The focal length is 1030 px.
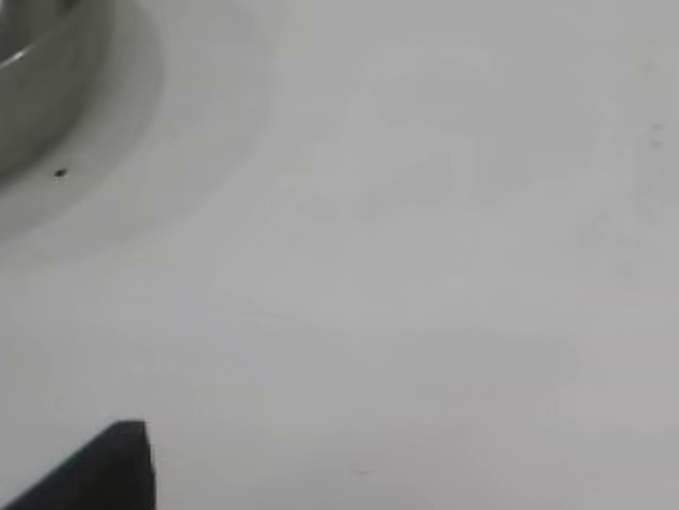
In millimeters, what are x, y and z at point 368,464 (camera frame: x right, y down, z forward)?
(10, 71, 352)

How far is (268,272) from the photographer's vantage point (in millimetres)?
410

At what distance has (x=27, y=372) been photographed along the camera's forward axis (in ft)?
1.275

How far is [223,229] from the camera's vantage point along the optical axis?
426 millimetres

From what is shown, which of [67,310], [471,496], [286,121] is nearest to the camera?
[471,496]

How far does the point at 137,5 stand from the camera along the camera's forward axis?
52.5cm

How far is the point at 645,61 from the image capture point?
475 millimetres

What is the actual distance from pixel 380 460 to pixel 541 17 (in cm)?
25.4

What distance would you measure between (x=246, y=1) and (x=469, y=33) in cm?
11.4

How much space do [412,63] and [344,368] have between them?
0.568 feet

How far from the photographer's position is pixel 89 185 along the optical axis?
17.59 inches

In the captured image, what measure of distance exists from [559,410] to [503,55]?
19.5 centimetres

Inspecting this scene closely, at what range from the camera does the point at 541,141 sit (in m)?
0.445

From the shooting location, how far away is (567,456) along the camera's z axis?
0.348m

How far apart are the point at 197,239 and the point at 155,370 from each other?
0.062 m

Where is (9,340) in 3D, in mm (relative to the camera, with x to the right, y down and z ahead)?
(-121, 31, 398)

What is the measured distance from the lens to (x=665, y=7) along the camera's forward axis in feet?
1.637

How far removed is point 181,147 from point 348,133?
73 mm

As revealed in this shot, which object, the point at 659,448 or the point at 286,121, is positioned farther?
the point at 286,121

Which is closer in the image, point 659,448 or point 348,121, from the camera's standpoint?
point 659,448

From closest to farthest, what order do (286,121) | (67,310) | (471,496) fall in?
(471,496), (67,310), (286,121)

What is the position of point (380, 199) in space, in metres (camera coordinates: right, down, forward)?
(0.017, -0.023, 0.430)
